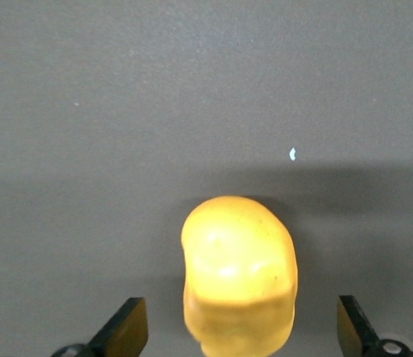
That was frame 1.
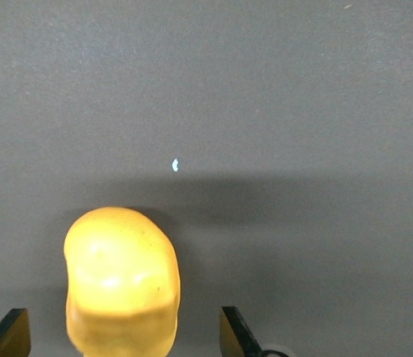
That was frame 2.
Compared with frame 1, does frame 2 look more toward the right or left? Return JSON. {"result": "right"}
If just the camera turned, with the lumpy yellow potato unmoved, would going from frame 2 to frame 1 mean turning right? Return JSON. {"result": "no"}
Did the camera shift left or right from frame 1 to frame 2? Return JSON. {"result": "right"}
